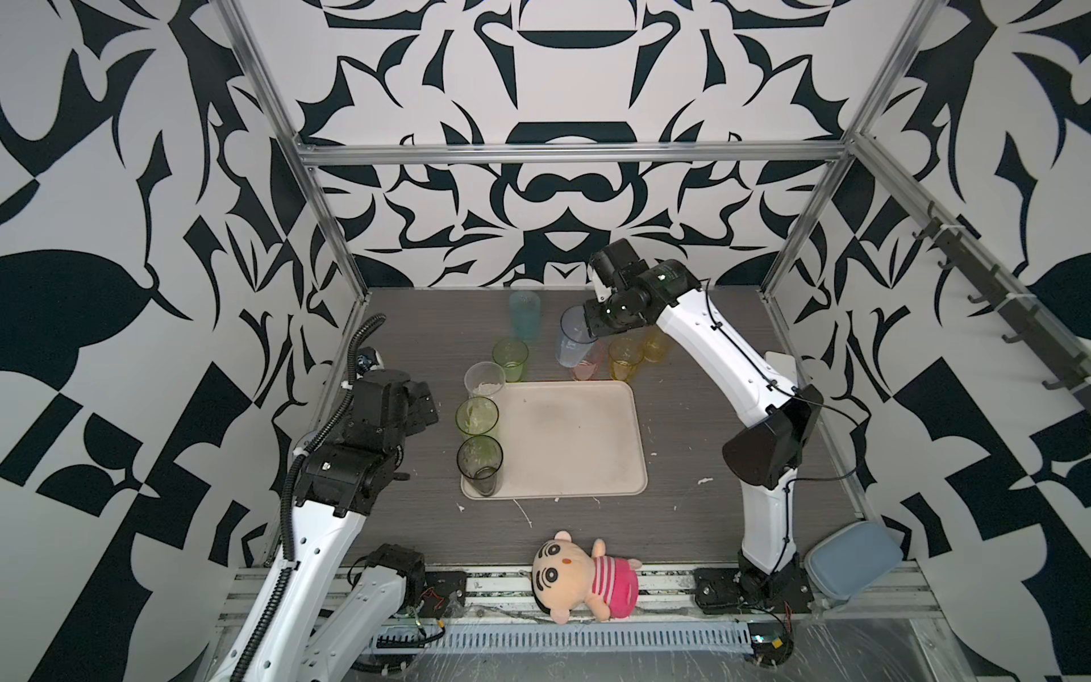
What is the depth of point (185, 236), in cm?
67.0
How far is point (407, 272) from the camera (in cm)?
124.7
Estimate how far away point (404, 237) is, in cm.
115.0
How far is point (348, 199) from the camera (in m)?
1.056
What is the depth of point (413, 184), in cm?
104.0
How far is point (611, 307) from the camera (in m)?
0.687
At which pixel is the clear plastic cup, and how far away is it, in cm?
(482, 378), 90.6 cm
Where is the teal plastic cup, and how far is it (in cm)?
(524, 307), 108.9 cm
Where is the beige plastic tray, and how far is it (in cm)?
(561, 440), 93.6 cm
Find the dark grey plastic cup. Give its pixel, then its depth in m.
(480, 465), 0.873 m
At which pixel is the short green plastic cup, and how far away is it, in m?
(512, 355), 1.071 m
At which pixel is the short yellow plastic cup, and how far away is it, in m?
(623, 357), 1.059 m
